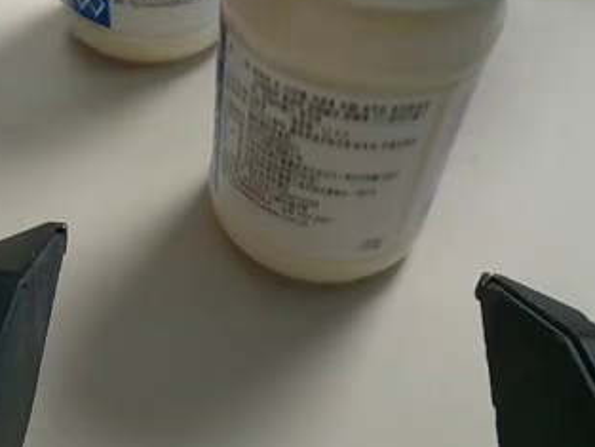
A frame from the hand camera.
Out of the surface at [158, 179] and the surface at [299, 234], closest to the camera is the surface at [299, 234].
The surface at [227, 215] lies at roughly 17.3cm from the camera.
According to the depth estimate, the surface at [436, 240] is 19.0cm from the camera.
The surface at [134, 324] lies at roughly 16.5cm from the camera.
